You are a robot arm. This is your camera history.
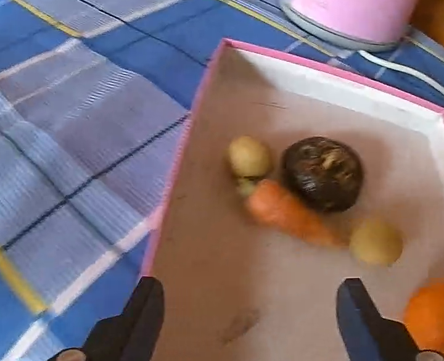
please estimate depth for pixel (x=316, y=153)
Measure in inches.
7.9 inches.

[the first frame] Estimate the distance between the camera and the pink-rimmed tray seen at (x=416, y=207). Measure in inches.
8.8 inches.

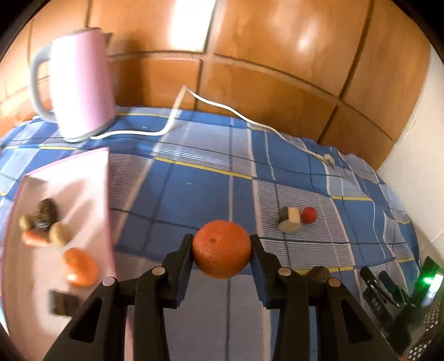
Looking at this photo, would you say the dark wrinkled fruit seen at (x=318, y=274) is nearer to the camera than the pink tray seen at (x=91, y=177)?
Yes.

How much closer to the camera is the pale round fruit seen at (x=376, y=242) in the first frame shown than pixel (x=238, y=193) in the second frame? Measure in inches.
2.6 inches.

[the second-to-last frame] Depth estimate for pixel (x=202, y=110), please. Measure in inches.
8.5 inches.

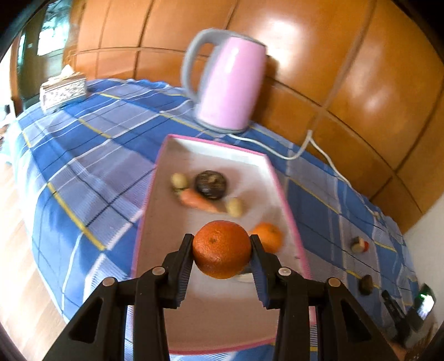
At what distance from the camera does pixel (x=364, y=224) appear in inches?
13.9 inches.

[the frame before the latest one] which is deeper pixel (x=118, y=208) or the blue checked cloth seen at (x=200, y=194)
The blue checked cloth seen at (x=200, y=194).

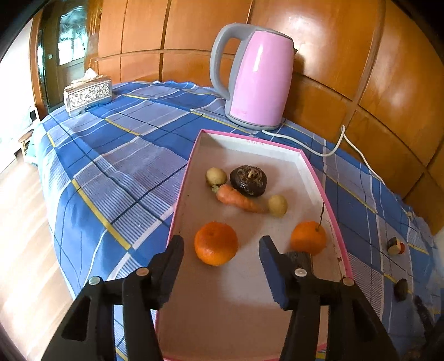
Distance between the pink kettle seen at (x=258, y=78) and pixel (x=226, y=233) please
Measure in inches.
12.1 inches.

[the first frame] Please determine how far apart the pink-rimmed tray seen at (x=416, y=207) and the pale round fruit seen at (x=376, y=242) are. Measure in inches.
2.5 inches.

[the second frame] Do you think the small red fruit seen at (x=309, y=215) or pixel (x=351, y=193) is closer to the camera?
The small red fruit seen at (x=309, y=215).

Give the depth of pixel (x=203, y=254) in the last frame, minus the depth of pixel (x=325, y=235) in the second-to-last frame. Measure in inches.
-5.4 inches.

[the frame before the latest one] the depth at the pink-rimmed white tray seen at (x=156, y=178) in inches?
8.1 inches.

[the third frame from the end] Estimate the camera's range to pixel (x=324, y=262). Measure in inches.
7.6 inches.

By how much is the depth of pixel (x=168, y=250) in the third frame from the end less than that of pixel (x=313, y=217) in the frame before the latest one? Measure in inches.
4.8 inches.

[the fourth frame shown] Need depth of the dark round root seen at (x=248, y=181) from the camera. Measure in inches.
8.0 inches.

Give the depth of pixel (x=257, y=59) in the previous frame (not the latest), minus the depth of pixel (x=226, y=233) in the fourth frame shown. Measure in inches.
5.2 inches.

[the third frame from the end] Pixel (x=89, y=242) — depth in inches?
5.6 inches.

